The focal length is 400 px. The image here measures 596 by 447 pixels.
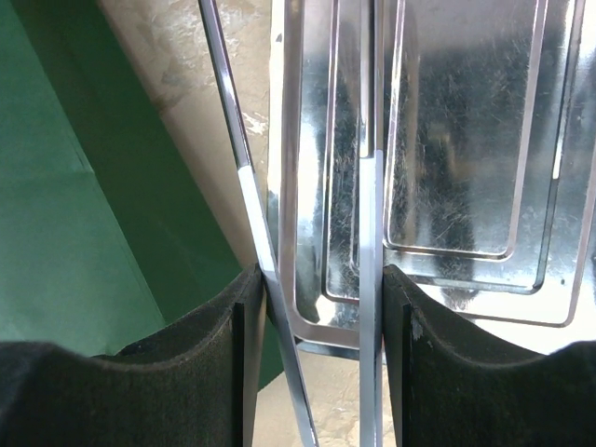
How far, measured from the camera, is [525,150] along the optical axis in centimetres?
25.0

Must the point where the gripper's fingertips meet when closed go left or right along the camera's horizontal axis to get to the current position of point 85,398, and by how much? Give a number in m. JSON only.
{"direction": "left", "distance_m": 0.033}

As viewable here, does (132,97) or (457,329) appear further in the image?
(132,97)

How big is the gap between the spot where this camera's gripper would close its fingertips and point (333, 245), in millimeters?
151

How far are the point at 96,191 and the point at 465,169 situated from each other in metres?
0.225

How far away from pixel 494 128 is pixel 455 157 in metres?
0.031

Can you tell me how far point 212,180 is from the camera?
1.051 feet

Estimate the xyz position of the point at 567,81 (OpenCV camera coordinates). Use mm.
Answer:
(168, -89, 237)

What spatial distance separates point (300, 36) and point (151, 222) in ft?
0.527

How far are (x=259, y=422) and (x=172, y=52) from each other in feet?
1.012

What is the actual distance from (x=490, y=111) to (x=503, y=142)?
0.073 ft

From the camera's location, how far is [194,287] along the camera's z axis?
9.74 inches

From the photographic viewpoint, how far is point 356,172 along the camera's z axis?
28.5 cm

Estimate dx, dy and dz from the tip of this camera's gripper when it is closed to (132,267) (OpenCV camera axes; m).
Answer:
(-0.098, 0.006, 0.073)

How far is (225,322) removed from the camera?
0.299 feet

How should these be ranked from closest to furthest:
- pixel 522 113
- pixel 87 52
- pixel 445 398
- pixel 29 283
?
1. pixel 445 398
2. pixel 29 283
3. pixel 522 113
4. pixel 87 52

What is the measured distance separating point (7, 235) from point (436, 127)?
256mm

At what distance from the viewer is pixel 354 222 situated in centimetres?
29.2

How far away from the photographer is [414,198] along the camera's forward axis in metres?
0.276

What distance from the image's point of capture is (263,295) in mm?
130

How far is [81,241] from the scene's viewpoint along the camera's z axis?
0.716ft

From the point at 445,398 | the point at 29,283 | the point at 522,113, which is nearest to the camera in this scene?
the point at 445,398

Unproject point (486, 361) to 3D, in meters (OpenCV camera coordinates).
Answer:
(0.030, 0.022, 0.062)

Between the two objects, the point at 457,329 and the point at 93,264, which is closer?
the point at 457,329

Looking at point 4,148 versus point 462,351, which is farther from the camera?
point 4,148

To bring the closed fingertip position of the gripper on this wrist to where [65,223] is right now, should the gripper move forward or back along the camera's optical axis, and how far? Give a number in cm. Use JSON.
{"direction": "forward", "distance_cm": 7.0}

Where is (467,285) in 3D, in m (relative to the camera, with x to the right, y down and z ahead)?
(0.120, 0.044, 0.274)
